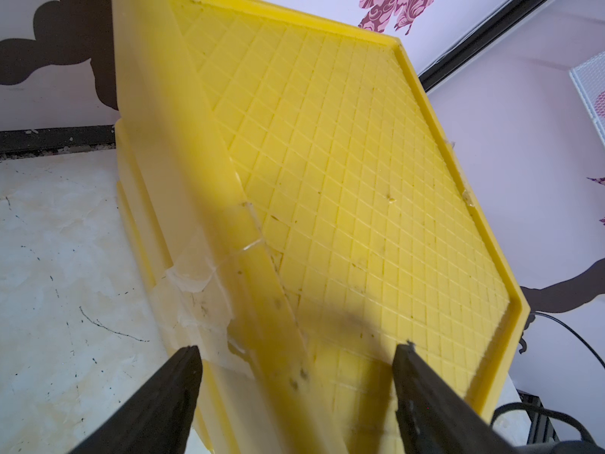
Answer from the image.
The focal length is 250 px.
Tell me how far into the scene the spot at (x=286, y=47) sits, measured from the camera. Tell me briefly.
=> Close to 12.1 centimetres.
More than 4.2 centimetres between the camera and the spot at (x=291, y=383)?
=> Yes.
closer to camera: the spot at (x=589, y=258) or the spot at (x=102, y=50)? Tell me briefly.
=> That's the spot at (x=102, y=50).
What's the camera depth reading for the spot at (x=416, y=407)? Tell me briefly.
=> It's 8.2 centimetres away.
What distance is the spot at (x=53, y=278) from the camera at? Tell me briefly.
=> 20.3 centimetres or so.
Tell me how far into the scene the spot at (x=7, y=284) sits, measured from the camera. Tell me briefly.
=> The spot at (x=7, y=284) sits about 18.7 centimetres away.
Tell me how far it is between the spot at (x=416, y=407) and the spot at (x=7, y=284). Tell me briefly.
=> Estimated: 28.5 centimetres.
